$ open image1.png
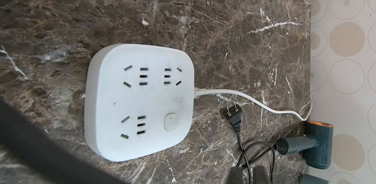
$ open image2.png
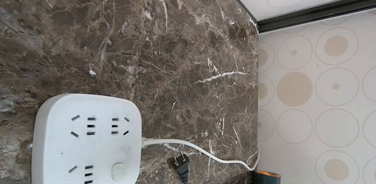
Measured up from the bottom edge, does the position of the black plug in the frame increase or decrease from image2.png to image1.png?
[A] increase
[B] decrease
A
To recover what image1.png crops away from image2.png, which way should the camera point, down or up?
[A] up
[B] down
A
